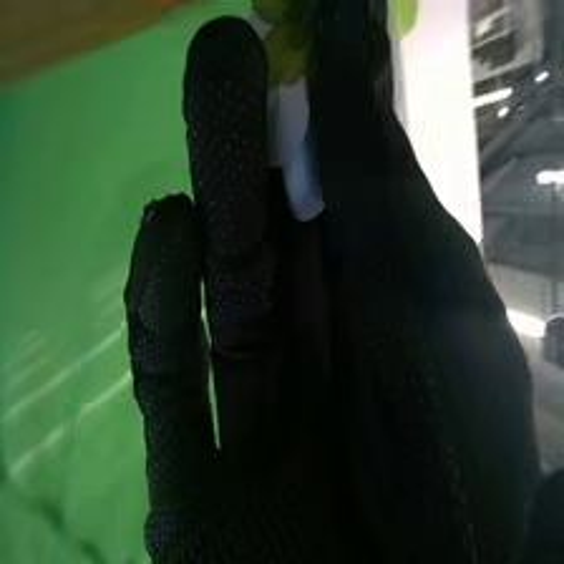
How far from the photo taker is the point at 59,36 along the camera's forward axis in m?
0.281

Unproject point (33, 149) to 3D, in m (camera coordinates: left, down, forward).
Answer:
(0.294, -0.086, 0.331)

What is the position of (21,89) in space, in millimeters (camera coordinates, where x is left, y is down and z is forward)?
(292, -119, 314)

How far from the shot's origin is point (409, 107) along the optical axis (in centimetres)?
274.2

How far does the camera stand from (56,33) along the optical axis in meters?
0.275

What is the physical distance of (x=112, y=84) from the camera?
1.168 feet

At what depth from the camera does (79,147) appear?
35.2cm

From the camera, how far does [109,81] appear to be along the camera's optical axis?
0.354 meters

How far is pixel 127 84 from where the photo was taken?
365mm

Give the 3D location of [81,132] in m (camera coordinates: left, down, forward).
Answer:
(0.252, -0.104, 0.351)

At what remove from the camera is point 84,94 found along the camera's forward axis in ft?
1.130

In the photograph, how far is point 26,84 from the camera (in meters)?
0.314
